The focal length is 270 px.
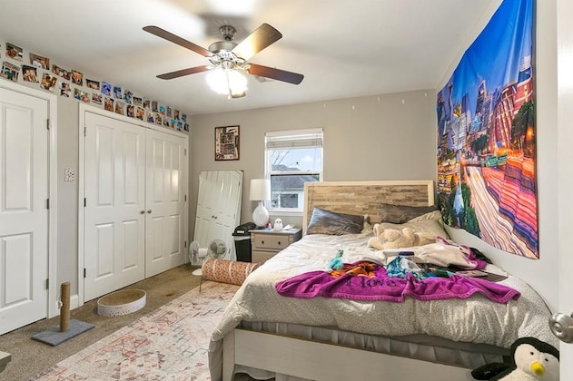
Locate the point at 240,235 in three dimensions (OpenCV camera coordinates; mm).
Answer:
(-633, 614, 3644)

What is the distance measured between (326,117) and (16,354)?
3.77 meters

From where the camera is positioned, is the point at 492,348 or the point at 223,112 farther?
the point at 223,112

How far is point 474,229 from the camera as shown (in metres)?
2.00

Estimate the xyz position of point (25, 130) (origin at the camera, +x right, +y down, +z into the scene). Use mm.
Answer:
(-2258, -524, 2308)

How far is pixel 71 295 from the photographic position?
267cm

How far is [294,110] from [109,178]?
2506 millimetres

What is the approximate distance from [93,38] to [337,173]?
290 cm

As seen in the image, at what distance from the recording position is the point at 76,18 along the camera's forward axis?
1908 mm

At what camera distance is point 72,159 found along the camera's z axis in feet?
8.84

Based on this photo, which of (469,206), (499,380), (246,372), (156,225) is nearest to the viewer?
(499,380)

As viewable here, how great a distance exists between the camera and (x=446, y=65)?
263 centimetres

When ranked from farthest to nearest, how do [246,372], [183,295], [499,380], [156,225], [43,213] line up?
[156,225] → [183,295] → [43,213] → [246,372] → [499,380]

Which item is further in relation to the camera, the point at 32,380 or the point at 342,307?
the point at 32,380

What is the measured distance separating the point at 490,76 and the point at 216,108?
3.36 metres

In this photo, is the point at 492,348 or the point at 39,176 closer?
the point at 492,348

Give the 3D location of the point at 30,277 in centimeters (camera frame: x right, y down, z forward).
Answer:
(-227, 77, 237)

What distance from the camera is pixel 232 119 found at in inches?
164

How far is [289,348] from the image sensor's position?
4.81ft

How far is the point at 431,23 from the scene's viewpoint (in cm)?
196

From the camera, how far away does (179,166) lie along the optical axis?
4146 millimetres

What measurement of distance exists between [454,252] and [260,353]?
138cm

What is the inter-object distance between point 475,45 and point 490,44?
0.26 m
